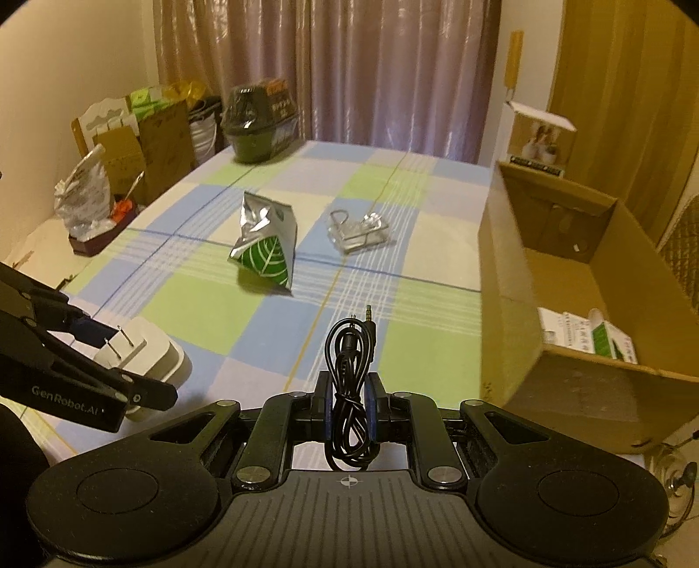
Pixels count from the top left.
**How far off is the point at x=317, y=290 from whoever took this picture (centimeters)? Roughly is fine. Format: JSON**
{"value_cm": 39}

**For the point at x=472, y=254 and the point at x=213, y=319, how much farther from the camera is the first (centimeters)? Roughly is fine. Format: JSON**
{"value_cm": 10}

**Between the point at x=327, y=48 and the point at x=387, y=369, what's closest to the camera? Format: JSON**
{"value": "point at x=387, y=369"}

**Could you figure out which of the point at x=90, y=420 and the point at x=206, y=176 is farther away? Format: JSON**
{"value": "point at x=206, y=176"}

